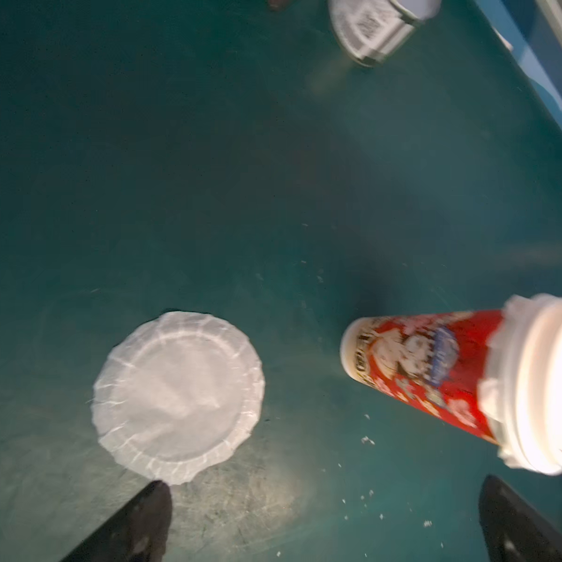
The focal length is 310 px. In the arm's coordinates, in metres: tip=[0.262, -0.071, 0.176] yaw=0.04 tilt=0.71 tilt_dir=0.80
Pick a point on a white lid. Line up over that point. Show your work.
White lid: pixel (179, 387)
Where the gripper would land: (210, 375)
Error right in the image ≈ -0.021 m
Error up in the image ≈ -0.006 m
Image right, in the arm's axes = (cos(yaw), sin(yaw)) = (cos(0.04), sin(0.04)) = (0.999, 0.040)
Image up, in the arm's axes = (-sin(yaw), cos(yaw)) = (-0.040, 0.999)
Move = error right × image right + error up × image up = -0.021 × (0.999, 0.040) + (-0.006) × (-0.040, 0.999) = (-0.021, -0.007) m
Target = tip + move = (0.262, -0.071) + (-0.021, -0.007) = (0.241, -0.078) m
Distance to move = √((-0.021)² + (-0.007)²) = 0.022 m
Already lined up (within 0.02 m)? 0.022 ≥ 0.02, so no
